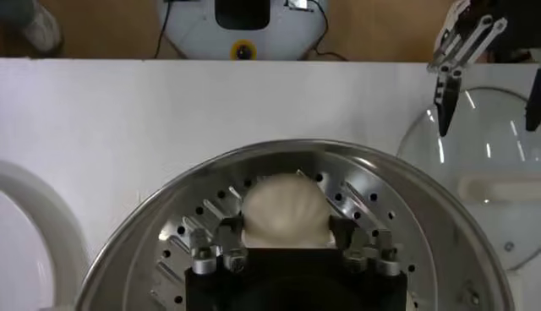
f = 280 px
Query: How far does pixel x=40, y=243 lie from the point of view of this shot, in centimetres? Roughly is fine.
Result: Approximately 33 centimetres
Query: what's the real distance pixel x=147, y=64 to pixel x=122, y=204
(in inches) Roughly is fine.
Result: Approximately 7 inches
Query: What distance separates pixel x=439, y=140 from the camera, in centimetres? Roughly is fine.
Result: Approximately 41 centimetres
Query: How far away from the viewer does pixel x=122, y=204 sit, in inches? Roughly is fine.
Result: Approximately 14 inches
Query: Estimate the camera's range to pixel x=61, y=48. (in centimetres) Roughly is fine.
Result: Approximately 99 centimetres
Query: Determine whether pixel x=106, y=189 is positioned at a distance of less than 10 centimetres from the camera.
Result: No
